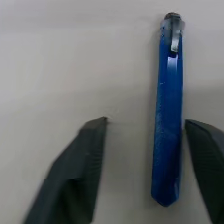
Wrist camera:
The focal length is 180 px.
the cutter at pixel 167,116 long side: 11 centimetres
